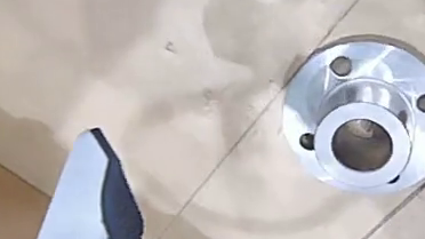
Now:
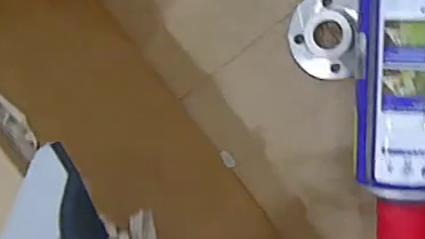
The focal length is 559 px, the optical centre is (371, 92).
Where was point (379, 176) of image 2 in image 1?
out of view
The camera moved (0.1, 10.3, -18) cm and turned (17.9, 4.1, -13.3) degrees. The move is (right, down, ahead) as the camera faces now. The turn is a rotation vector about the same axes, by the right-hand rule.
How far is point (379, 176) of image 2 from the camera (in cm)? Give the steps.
In image 1: out of view, so can't triangulate
Depth ≈ 30.3 cm
